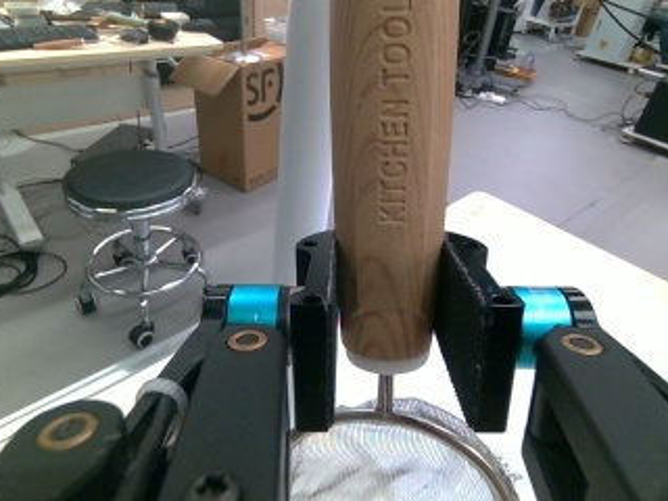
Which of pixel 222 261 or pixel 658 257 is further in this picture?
pixel 658 257

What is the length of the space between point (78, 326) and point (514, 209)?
1.240m

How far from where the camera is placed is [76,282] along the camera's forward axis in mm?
1488

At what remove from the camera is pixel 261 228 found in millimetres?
1851

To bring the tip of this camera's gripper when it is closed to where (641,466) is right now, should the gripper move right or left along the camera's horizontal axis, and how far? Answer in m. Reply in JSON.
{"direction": "right", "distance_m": 0.022}

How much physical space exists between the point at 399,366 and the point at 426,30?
2.82 inches

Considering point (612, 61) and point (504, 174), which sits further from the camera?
point (612, 61)

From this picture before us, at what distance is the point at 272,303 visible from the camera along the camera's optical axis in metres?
0.085

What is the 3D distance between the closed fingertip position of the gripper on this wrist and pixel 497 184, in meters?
2.447

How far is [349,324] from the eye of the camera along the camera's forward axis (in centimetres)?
10.7

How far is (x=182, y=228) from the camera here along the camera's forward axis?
5.877 ft

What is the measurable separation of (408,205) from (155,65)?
2010mm

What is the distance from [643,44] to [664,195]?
249.5 cm

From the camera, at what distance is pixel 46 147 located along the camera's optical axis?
222.3 centimetres

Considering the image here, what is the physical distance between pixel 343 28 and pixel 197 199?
6.106ft

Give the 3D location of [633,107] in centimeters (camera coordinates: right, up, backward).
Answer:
(238.3, 113.9, -352.3)

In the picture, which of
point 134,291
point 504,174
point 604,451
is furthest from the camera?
point 504,174

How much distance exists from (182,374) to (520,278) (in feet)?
2.098

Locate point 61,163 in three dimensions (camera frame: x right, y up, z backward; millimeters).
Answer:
(-1263, 402, -2119)

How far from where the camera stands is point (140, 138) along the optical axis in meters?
2.289

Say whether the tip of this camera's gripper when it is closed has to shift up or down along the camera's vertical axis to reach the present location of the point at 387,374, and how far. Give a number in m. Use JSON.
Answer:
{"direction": "down", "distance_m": 0.022}

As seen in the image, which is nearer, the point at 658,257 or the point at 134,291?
the point at 134,291

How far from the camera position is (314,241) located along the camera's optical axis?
0.362 ft

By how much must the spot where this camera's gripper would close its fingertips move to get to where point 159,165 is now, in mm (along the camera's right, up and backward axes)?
(-481, 235, -1115)

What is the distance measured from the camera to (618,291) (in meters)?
0.641

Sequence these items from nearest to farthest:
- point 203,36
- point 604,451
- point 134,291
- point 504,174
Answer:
point 604,451 < point 134,291 < point 203,36 < point 504,174

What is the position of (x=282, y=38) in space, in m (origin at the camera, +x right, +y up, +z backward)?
(-0.231, 0.957, -2.045)
